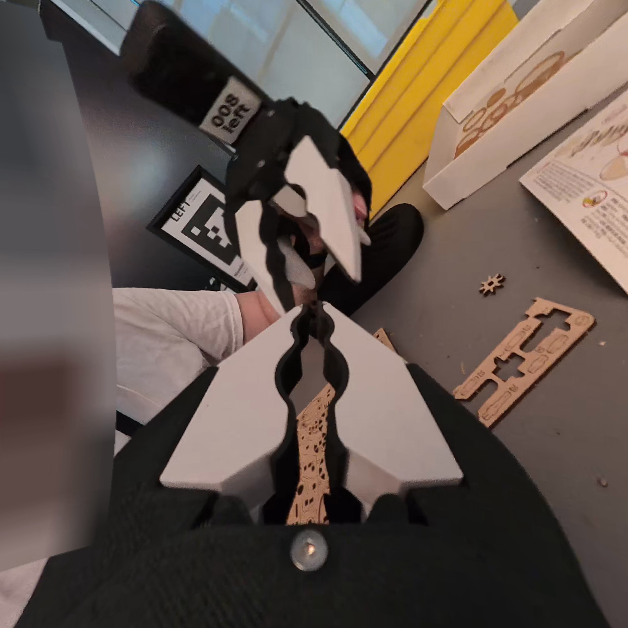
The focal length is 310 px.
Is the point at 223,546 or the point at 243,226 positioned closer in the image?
the point at 223,546

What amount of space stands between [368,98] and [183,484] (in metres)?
0.660

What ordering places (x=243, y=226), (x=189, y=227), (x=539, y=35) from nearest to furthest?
1. (x=243, y=226)
2. (x=539, y=35)
3. (x=189, y=227)

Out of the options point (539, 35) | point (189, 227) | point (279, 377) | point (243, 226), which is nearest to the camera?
point (279, 377)

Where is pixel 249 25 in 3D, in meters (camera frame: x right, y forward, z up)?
(-0.466, 2.376, 2.057)

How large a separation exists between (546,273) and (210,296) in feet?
1.278

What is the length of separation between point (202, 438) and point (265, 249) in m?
0.135

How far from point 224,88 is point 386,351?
0.205 metres

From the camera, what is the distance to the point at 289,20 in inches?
91.81

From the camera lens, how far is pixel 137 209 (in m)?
1.424

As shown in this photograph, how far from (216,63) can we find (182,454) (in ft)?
0.725

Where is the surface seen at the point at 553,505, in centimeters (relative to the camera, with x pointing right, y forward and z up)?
(8.4, 10.6, -6.7)

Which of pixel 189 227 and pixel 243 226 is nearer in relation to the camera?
pixel 243 226

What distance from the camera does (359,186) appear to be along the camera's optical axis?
21.1 centimetres

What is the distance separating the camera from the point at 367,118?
40.8 centimetres

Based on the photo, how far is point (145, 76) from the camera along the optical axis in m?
0.181

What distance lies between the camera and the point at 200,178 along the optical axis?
2.972 ft

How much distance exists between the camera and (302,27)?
7.684 feet

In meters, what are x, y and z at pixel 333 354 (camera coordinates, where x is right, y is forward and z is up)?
(0.006, 0.101, -0.013)

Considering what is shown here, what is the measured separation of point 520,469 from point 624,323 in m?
0.101

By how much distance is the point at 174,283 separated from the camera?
1.487m

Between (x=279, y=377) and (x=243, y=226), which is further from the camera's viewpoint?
(x=243, y=226)

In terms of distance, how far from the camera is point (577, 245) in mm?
162
